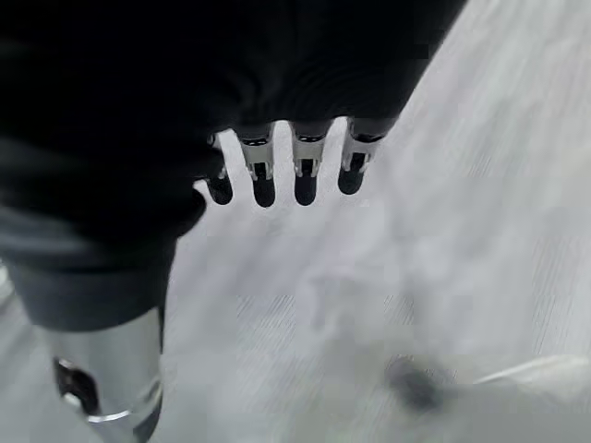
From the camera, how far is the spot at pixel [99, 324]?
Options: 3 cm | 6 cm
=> 6 cm
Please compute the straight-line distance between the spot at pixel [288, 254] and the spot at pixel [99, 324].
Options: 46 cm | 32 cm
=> 46 cm
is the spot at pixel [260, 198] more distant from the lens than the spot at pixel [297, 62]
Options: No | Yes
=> Yes
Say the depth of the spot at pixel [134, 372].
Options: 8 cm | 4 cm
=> 8 cm
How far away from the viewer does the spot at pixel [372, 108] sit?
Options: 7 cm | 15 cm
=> 7 cm
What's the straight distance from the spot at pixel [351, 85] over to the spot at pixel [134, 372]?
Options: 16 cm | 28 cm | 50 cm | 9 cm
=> 9 cm
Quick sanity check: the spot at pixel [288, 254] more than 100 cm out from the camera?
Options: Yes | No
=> No
